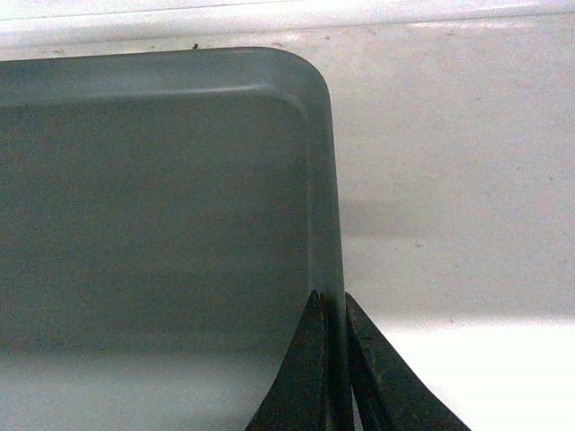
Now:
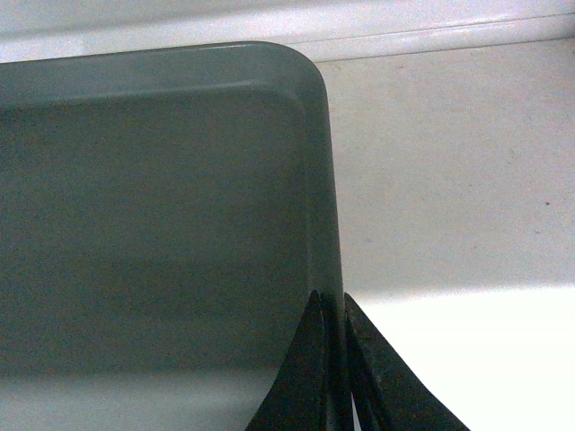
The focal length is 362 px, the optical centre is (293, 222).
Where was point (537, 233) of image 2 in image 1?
out of view
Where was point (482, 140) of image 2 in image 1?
[559, 125]
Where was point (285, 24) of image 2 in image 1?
out of view
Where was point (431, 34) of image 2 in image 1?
out of view
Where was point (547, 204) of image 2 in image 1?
out of view
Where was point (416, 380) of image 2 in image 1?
on the gripper
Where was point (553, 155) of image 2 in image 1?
out of view
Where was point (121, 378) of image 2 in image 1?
out of view
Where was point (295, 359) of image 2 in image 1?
on the gripper
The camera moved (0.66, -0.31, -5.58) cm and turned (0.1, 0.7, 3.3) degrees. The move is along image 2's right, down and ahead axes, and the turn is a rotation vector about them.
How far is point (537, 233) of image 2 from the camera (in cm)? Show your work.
In image 1: out of view, so can't triangulate
Estimated depth ~ 21.3 cm
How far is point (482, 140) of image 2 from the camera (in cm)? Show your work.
In image 1: (559, 125)
Lens distortion: small
Corrected for the turn = (559, 125) rotated by (-0.1, -0.7, -3.3) degrees = (546, 112)
Parallax in x = 546 - 482 = 64 px
Pixels from centre = 546 - 293 = 253 px
Depth = (focal length * move right - pixels from centre * move ahead) / parallax = (362 * 0.66 - 253 * (-5.58)) / 64 = (238.92 - (-1411.74)) / 64 = 1650.66 / 64 = 25.8 cm
